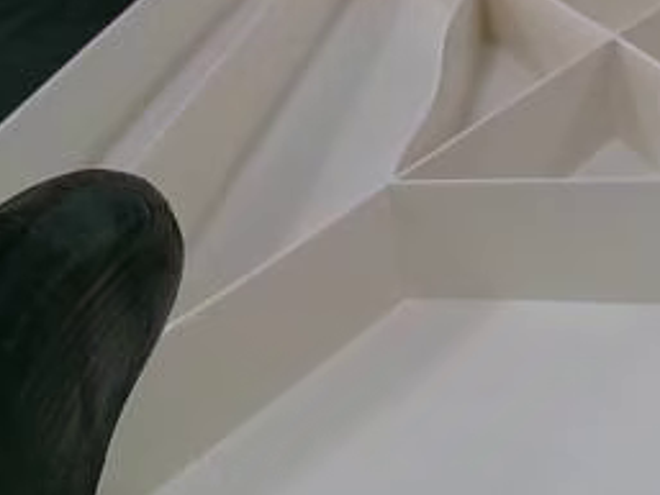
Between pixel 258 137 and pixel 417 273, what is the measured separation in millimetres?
98

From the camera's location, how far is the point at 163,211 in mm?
100

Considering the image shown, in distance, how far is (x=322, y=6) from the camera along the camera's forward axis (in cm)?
37.5

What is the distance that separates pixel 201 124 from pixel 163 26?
0.226 feet

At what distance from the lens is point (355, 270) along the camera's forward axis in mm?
217

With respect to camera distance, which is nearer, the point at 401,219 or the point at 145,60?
the point at 401,219

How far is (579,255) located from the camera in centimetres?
21.3

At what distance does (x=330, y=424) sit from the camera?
0.663 ft

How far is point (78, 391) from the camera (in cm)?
8.1

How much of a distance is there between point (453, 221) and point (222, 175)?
9.1 centimetres

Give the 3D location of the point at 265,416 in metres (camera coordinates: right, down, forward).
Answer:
(-0.012, 0.031, 0.206)

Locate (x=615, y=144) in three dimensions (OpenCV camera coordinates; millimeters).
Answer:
(74, -27, 265)

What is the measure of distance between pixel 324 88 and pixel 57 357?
261 millimetres

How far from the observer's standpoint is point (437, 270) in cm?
22.4

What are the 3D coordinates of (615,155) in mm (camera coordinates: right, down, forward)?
(73, -24, 262)

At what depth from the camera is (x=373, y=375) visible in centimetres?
21.2

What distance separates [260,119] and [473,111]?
0.213 feet

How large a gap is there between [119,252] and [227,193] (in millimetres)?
197

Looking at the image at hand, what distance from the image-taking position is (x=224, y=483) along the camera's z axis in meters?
0.192

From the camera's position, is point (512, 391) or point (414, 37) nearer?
point (512, 391)
